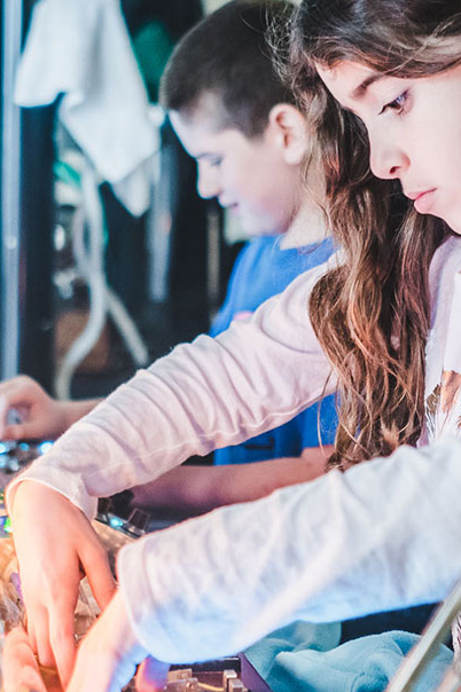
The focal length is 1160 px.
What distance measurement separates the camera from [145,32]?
134 inches

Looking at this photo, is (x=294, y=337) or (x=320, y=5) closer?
(x=320, y=5)

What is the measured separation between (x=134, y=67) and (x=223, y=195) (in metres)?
1.42

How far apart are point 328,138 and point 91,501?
44 cm

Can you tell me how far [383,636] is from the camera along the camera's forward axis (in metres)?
0.99

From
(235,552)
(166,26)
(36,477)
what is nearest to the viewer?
(235,552)

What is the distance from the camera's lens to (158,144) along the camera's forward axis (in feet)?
11.3

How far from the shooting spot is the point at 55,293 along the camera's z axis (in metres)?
3.42

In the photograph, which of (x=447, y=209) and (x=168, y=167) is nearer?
(x=447, y=209)

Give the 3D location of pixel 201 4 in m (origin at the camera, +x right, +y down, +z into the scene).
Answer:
(-0.09, -1.03, 3.47)

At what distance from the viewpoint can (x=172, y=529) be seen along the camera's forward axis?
62cm

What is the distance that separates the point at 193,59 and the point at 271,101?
0.17 meters

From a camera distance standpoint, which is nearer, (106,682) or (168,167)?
(106,682)

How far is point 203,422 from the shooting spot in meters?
1.14

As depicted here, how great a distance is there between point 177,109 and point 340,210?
0.89 m

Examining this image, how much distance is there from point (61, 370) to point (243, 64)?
6.22 feet

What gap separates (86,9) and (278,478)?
2087 mm

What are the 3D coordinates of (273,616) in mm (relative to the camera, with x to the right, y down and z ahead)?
(22, 138, 592)

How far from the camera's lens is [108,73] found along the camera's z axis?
328cm

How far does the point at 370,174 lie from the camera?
1.15 m

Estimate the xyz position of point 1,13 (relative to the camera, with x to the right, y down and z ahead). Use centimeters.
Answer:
(-57, -82, 284)

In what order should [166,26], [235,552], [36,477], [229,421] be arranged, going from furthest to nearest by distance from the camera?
[166,26], [229,421], [36,477], [235,552]

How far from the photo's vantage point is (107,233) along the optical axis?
361cm
